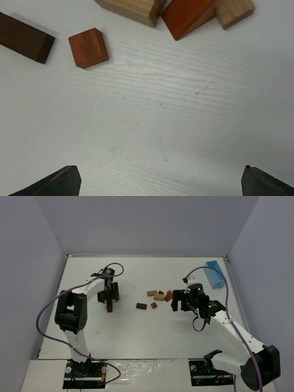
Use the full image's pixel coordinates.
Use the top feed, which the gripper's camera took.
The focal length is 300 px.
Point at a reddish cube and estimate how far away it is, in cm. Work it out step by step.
Location: (88, 48)
Endpoints: (72, 54), (105, 43)
Apparent size = √((105 − 72)² + (54 − 43)²) = 35 px
Actual size ≈ 3.3 cm
Depth = focal length × actual size / apparent size = 300 × 3.3 / 35 = 28.3 cm
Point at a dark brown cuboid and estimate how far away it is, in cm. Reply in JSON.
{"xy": [22, 38], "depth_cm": 29.0}
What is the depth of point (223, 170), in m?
0.274
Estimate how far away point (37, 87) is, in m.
0.304
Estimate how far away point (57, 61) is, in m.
0.299
